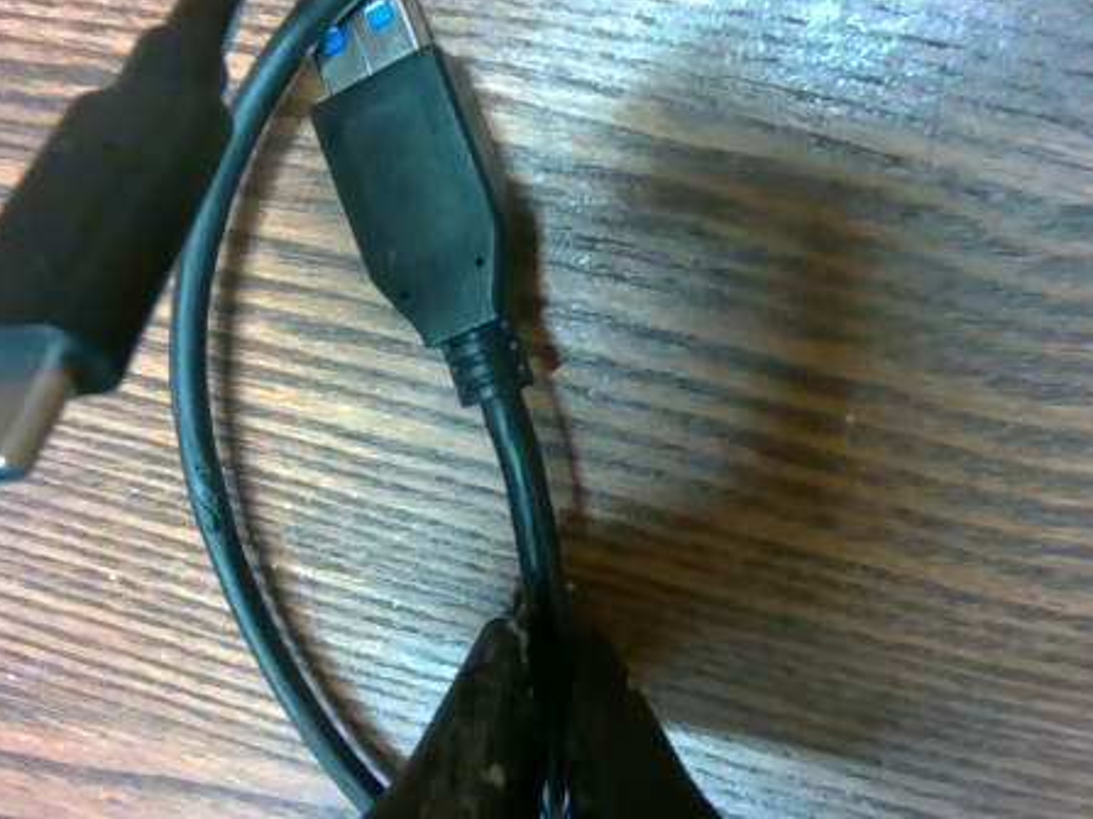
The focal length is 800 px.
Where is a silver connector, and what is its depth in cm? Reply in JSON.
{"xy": [380, 35], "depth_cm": 8.4}
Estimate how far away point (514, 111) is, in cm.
8.6
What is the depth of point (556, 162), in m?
0.087
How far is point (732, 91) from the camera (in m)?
0.081
